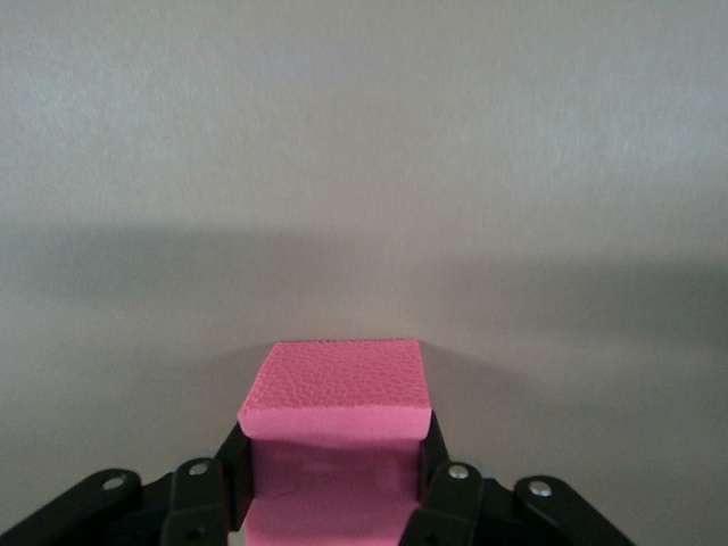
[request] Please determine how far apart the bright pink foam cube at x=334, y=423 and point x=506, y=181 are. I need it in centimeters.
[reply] approx 11.1 cm
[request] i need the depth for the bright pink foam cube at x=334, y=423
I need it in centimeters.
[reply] Somewhere near 12.3 cm.
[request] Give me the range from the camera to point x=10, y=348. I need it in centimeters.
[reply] Point x=10, y=348 sits about 19.3 cm away.
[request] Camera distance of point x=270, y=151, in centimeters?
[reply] Depth: 17.3 cm.
